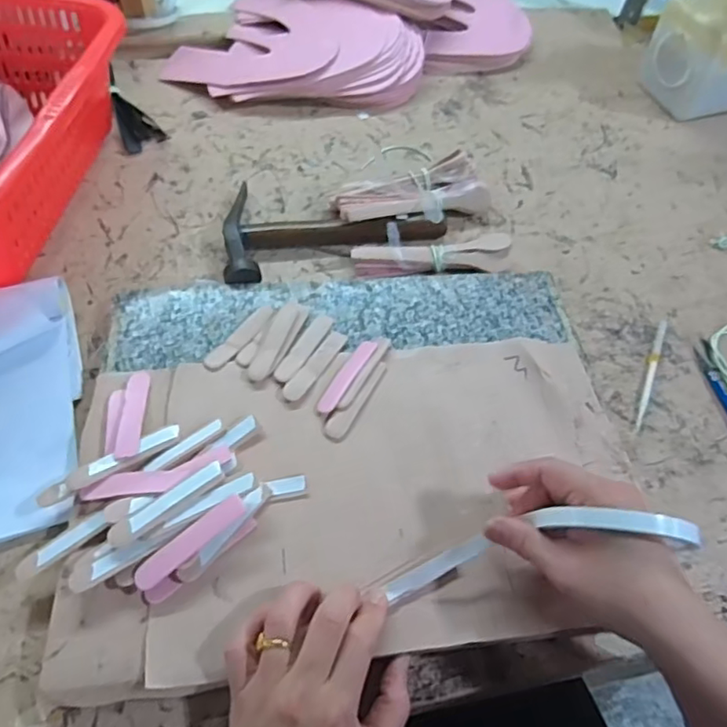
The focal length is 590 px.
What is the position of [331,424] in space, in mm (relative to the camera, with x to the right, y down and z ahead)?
(-24, 44, 448)

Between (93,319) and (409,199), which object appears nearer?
(93,319)

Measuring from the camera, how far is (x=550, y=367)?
481 millimetres

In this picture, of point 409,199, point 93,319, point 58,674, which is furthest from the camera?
point 409,199

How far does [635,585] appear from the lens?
1.067ft

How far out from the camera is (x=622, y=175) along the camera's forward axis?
25.74 inches

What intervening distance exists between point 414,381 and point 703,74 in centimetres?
52.5

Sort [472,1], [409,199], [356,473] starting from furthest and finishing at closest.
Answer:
[472,1]
[409,199]
[356,473]

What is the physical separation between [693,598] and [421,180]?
429 millimetres

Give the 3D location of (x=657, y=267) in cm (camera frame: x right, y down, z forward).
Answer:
(29.6, -9.8, 58.4)

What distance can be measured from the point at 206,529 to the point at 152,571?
39mm

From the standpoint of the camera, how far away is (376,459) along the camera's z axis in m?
0.43

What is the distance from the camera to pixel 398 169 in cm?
63.8

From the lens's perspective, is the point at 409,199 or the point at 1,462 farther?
the point at 409,199

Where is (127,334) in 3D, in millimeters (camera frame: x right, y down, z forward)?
(-195, -26, 484)

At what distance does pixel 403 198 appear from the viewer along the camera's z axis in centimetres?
57.9

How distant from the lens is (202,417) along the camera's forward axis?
1.453 feet

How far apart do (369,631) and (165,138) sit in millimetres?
551

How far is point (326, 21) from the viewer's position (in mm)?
692

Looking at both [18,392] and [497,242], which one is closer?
[18,392]

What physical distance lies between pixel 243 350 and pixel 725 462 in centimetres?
39.6

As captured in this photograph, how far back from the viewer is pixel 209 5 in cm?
74.6

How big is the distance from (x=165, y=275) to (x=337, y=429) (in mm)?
234
